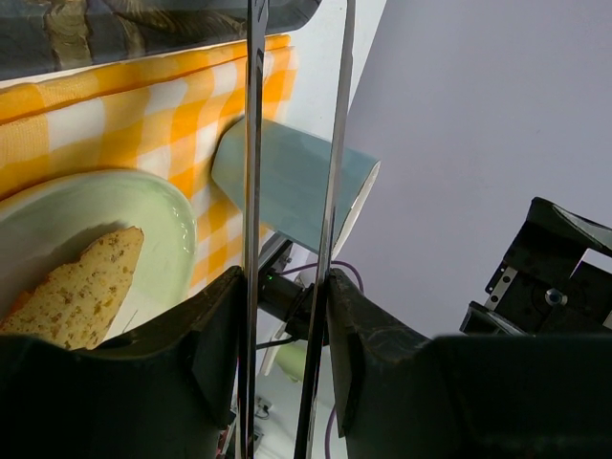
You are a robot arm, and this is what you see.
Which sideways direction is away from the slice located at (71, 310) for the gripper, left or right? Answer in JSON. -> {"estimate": "right"}
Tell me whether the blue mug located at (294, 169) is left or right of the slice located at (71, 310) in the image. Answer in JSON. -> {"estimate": "right"}
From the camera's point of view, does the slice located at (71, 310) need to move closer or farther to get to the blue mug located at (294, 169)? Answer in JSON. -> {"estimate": "farther"}
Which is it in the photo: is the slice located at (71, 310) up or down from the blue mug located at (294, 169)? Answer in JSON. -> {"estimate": "down"}
